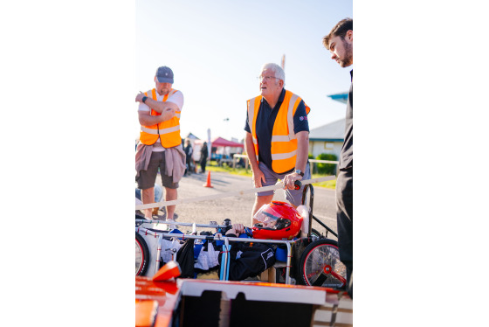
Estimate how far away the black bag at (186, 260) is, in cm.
209.4
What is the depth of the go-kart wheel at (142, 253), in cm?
209.6
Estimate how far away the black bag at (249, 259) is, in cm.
218.6
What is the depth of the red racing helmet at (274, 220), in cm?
237.3
